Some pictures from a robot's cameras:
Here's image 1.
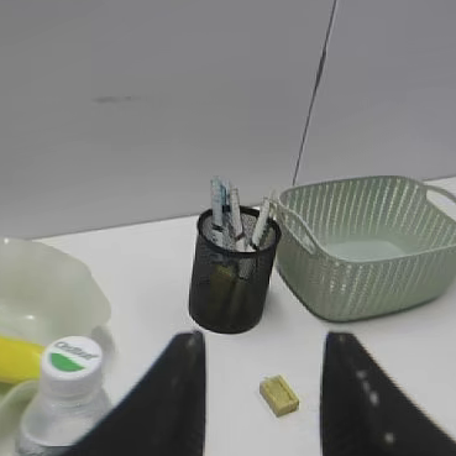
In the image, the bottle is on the left.
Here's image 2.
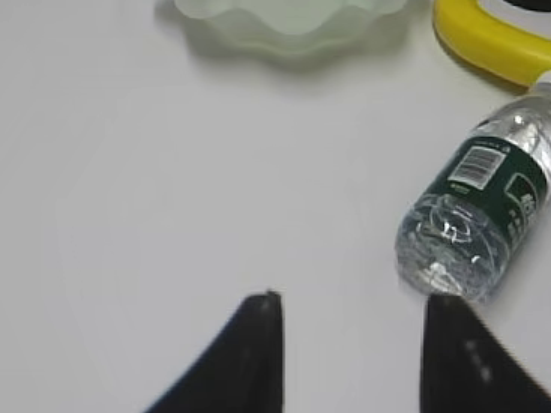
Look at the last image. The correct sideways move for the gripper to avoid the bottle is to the left.
